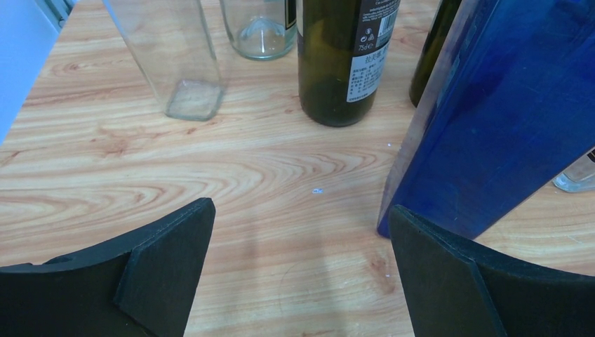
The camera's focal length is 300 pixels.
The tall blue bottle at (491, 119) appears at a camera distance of 11.8 centimeters.
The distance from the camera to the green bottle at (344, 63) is 22.7 centimeters.
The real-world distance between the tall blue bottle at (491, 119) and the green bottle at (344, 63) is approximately 13.2 centimeters.
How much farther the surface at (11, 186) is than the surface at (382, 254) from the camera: 3.4 centimeters.
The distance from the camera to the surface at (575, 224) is 23.4 centimeters.
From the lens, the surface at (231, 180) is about 25.9 centimeters away.
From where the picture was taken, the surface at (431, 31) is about 25.8 centimeters away.
